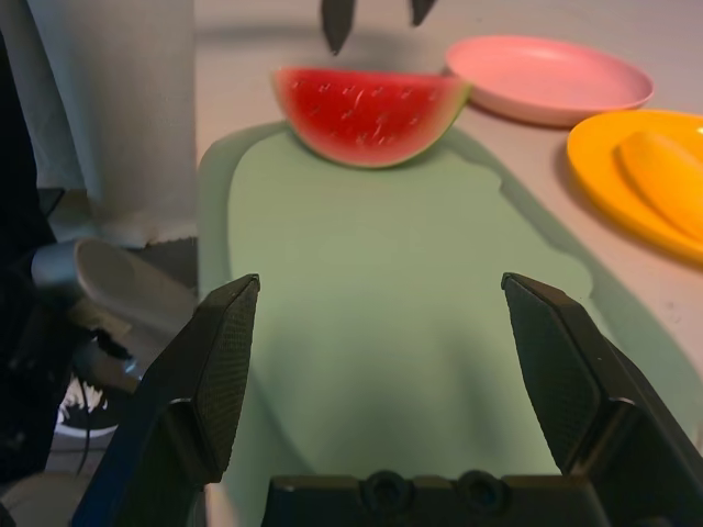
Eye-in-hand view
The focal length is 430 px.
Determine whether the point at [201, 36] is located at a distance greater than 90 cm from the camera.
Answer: No.
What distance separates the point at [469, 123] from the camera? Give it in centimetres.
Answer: 35.8 cm.
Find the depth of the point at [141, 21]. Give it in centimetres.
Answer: About 93.3 cm from the camera.
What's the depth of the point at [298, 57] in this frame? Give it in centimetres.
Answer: Maybe 45.9 cm.
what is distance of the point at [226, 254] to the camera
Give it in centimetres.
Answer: 24.1 cm or so.
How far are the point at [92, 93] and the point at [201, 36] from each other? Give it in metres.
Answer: I'd say 0.688 m.
